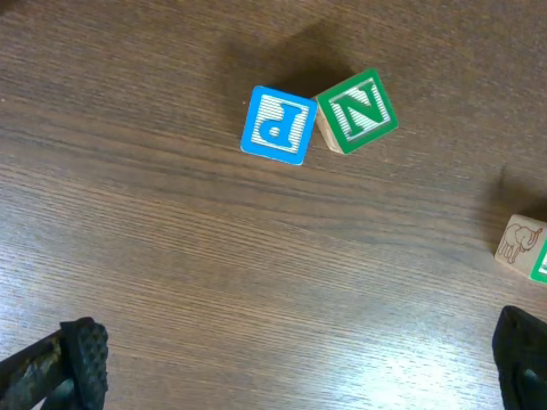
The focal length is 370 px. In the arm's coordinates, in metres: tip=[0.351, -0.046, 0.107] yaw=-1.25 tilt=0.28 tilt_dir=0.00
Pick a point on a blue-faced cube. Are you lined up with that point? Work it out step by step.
Blue-faced cube: pixel (282, 113)
Where the gripper would land: (268, 226)
Offset right in the image ~ 0.005 m
Offset up in the image ~ 0.060 m
Image right, in the arm's axes = (cos(yaw), sin(yaw)) = (cos(-1.25), sin(-1.25)) = (0.315, -0.949)
Image up, in the arm's axes = (-sin(yaw), cos(yaw)) = (0.949, 0.315)
Move = offset right * image right + offset up * image up = 0.005 * (0.315, -0.949) + 0.060 * (0.949, 0.315) = (0.059, 0.014) m
New position = tip + move = (0.351, -0.046) + (0.059, 0.014) = (0.410, -0.032) m
Distance to move = sqrt(0.059**2 + 0.014**2) = 0.061 m
Lined up (within 0.02 m)? 0.061 >= 0.02, so no
